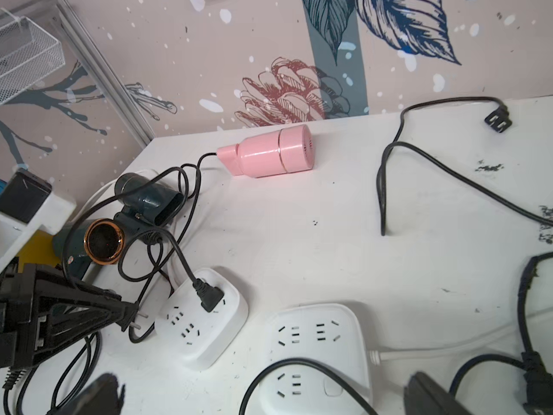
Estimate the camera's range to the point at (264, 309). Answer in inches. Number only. 13.6
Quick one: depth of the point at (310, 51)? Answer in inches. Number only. 21.4
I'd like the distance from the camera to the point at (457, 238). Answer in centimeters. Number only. 32.6
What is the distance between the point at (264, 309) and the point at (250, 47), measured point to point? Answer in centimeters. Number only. 47.1
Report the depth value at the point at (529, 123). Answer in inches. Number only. 15.8
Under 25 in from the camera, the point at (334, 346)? Yes.
